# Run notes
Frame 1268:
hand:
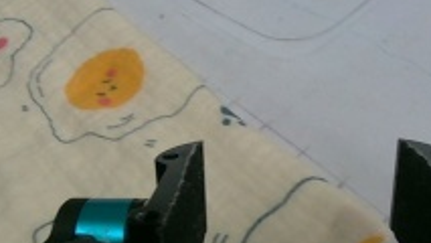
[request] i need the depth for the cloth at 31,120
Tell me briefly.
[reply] Close to 20.8cm.
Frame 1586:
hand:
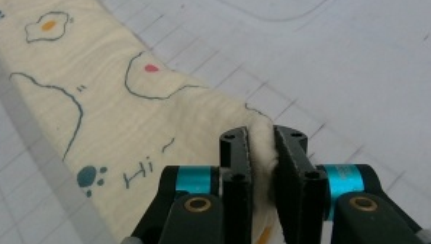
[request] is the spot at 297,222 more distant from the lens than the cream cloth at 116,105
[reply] no
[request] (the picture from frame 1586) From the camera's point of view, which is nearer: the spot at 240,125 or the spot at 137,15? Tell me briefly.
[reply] The spot at 240,125.
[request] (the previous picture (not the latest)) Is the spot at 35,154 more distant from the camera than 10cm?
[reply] yes
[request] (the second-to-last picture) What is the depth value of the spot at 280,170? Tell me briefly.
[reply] It's about 14.8cm away.
